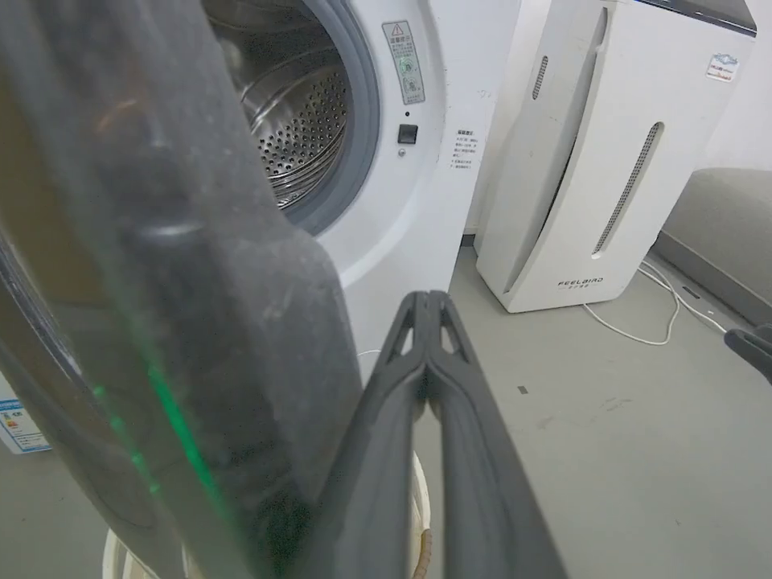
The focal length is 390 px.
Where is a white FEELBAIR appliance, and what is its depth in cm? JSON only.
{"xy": [637, 59], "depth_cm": 65.5}
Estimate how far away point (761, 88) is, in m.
1.175
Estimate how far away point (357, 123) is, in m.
0.429
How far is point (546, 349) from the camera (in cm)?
92.0
